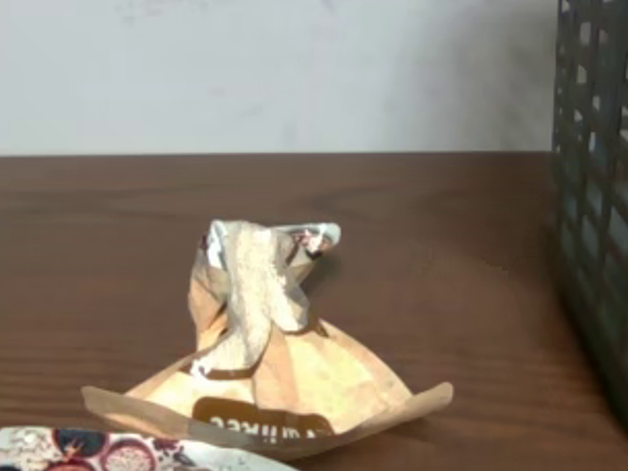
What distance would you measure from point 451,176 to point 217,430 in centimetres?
35.8

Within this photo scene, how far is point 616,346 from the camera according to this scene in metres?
0.32

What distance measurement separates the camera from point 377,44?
1.874 feet

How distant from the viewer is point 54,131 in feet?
2.05

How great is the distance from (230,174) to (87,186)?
124 millimetres

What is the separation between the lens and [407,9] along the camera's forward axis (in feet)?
1.82

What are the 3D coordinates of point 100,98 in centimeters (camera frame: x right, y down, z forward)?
(-19.5, -12.5, 60.5)

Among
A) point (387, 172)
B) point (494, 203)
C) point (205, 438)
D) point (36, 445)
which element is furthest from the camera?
point (387, 172)

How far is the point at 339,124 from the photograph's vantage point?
2.004ft

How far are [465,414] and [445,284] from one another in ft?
0.39

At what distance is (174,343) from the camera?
15.34 inches

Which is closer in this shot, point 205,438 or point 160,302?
point 205,438

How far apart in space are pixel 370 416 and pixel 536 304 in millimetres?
154

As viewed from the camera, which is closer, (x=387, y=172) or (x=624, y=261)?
(x=624, y=261)

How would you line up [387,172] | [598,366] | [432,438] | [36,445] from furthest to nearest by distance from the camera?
1. [387,172]
2. [598,366]
3. [432,438]
4. [36,445]

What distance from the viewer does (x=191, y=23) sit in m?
0.57

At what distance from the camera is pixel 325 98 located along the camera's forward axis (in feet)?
1.96

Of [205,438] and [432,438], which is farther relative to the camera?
[432,438]

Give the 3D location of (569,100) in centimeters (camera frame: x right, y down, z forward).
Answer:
(13.8, -7.3, 37.4)

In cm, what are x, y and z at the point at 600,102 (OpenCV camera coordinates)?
(13.3, -6.2, 32.1)

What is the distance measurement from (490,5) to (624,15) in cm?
28.8

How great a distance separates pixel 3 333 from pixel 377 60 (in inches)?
14.45

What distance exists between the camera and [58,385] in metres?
0.36
